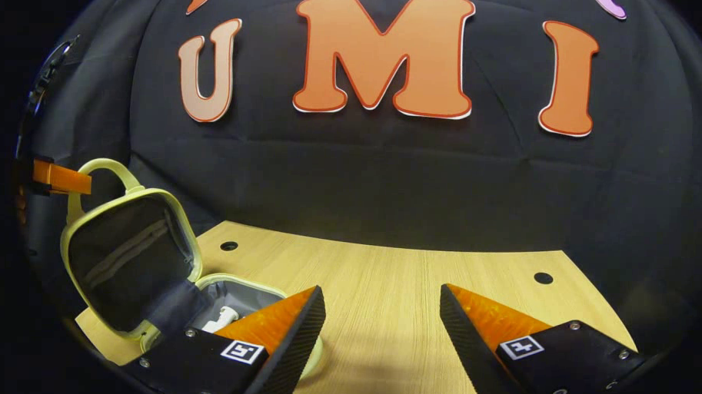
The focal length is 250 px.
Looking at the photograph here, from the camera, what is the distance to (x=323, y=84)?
445 millimetres

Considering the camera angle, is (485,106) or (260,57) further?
(260,57)

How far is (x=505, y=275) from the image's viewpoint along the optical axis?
482 mm

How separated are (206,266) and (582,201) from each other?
96.6cm

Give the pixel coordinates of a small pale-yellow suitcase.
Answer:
(128, 262)

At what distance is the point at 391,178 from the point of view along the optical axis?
517mm

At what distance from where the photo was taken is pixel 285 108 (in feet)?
1.604

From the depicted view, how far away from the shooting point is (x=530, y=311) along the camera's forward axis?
1.164ft

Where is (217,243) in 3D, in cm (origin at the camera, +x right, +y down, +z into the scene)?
(-38.2, 15.4, 62.0)

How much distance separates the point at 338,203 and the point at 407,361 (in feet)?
1.350

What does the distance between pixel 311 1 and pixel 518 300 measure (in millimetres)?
859

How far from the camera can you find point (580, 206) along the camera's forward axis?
0.425 metres

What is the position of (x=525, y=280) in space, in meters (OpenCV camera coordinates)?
(0.403, 0.235, 0.448)

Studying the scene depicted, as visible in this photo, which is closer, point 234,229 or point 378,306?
point 378,306

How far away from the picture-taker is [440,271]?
0.530 meters

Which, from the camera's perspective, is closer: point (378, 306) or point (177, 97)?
point (378, 306)

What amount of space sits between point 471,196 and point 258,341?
1.689 feet

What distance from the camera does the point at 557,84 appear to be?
1.044 feet
